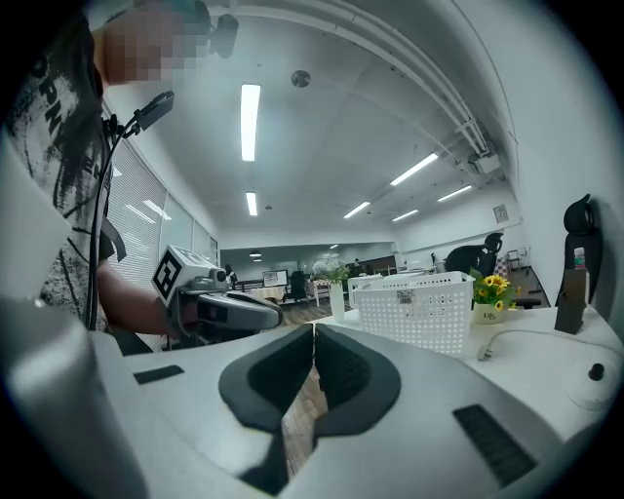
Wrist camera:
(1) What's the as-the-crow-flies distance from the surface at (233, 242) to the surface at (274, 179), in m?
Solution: About 2.573 m, straight-line.
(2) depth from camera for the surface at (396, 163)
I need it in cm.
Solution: 342.8 cm.
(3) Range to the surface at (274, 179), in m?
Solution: About 3.865 m from the camera.
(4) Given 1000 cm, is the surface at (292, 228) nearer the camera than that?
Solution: Yes.
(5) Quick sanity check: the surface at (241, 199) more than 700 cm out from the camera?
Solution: No.
